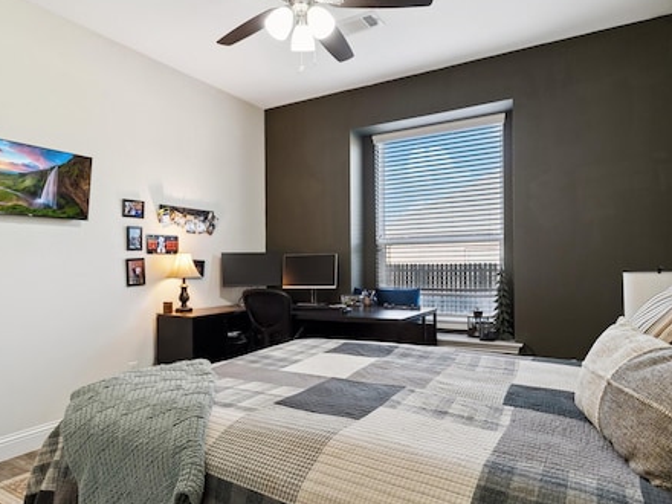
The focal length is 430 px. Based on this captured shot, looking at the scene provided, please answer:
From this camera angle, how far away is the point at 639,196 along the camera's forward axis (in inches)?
121

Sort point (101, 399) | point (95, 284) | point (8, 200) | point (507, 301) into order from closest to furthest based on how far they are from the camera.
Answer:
point (101, 399)
point (8, 200)
point (95, 284)
point (507, 301)

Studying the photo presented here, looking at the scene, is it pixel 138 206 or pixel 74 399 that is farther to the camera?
pixel 138 206

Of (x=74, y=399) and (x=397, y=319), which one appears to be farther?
(x=397, y=319)

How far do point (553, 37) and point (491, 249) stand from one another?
1.72 metres

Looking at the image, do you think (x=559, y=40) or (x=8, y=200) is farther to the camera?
(x=559, y=40)

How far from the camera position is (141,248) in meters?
3.42

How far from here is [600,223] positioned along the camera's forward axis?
3193mm

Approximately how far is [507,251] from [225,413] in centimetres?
318

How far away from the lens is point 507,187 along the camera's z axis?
3816mm

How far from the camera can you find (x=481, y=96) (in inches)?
143

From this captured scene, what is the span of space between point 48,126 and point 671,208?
422 centimetres

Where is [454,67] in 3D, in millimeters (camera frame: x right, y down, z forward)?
(1019, -1584, 3750)

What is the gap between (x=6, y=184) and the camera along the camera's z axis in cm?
257

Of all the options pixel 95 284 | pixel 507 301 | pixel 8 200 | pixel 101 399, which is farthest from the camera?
pixel 507 301

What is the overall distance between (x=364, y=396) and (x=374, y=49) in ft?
9.54

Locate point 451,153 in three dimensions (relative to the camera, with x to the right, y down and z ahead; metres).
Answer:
(1.08, -0.92, 4.06)

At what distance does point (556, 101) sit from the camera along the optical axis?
3.36 metres

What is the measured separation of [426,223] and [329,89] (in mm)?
1620

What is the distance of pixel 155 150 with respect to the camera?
355 centimetres

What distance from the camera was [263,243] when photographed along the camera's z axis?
188 inches

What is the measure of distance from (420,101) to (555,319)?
2.16 m

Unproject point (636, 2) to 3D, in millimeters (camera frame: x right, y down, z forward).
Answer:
(1951, -1623, 2848)
